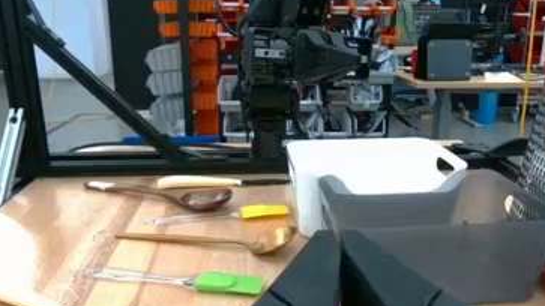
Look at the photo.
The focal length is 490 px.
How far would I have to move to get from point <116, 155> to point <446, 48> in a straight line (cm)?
About 193.6 cm
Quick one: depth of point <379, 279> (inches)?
About 3.1 in
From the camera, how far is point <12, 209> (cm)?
About 52.5 cm
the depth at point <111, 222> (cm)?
About 50.0 cm
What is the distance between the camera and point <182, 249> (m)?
About 0.453 m
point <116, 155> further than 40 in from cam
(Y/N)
N
